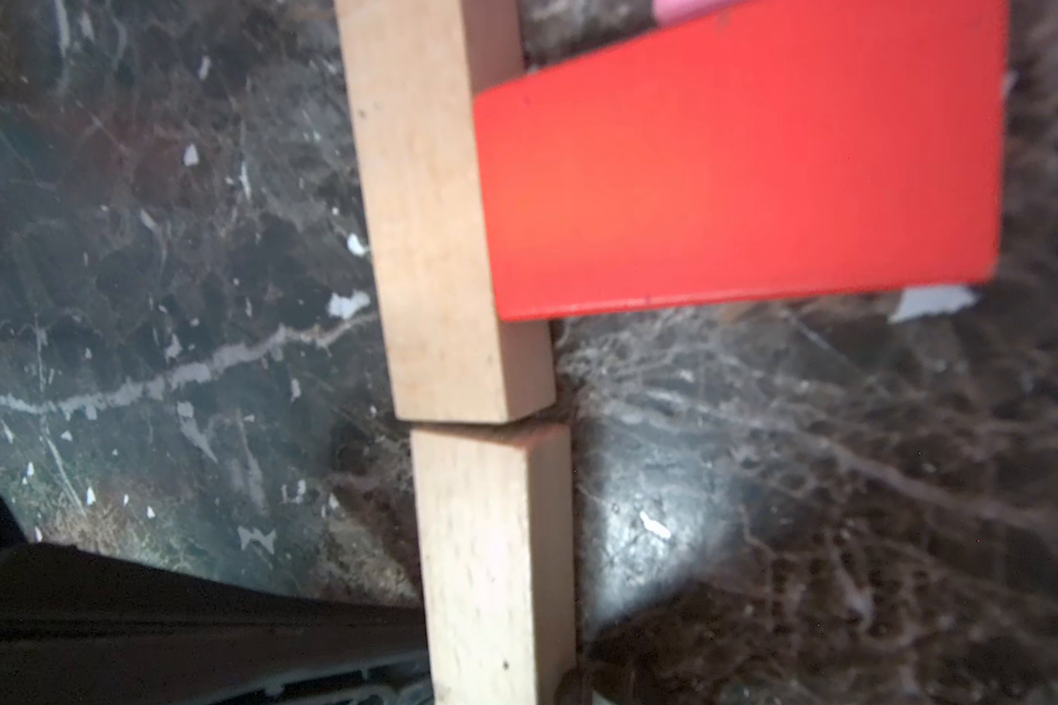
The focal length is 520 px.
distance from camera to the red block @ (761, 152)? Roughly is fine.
around 0.06 m

